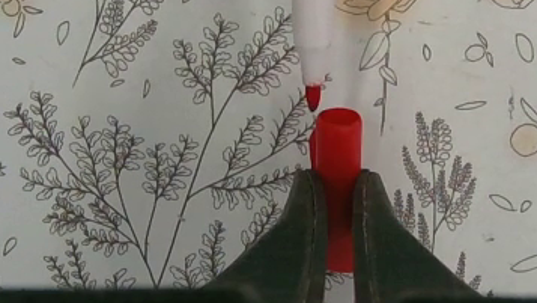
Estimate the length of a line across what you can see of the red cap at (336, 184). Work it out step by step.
Actual size ≈ 3.9 cm
Edge pixels: (336, 109), (336, 270)
Size in the image = 270 - 109 = 161 px
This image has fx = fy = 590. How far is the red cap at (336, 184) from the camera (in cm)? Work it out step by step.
Distance from the camera = focal length · actual size / size in the image = 590 · 3.9 / 161 = 14.3 cm
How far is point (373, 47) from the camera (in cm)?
16.3
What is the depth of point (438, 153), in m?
0.165
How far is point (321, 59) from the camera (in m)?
0.118
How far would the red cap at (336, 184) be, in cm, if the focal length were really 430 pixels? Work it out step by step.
Distance from the camera = focal length · actual size / size in the image = 430 · 3.9 / 161 = 10.4 cm
